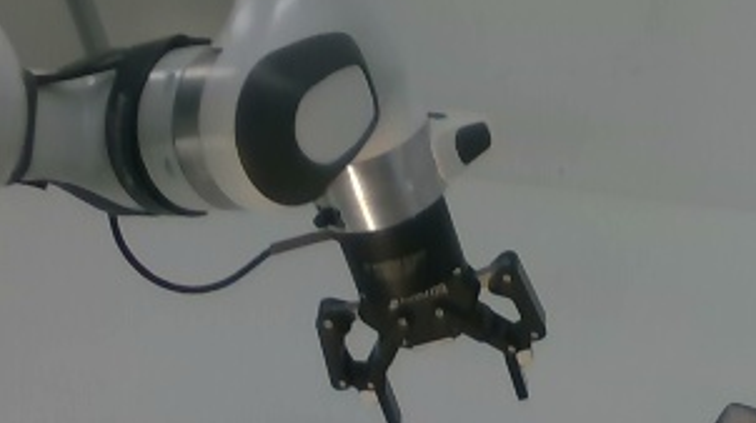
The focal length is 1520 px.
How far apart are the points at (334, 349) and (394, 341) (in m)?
0.042
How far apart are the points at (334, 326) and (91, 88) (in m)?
0.236
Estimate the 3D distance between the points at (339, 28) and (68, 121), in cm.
16.1
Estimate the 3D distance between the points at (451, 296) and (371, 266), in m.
0.065
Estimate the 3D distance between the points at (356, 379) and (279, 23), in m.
0.286
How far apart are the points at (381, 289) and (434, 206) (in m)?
0.063
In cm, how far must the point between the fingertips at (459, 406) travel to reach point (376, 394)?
6.0
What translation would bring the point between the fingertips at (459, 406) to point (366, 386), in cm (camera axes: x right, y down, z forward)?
-6.2, -1.6, -2.4
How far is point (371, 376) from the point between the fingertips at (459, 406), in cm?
6.9
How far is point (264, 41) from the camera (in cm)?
83.9
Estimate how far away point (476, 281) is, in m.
1.004
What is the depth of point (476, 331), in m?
1.010
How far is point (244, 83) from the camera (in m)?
0.819
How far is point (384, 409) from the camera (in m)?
1.045
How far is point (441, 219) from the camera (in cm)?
97.2
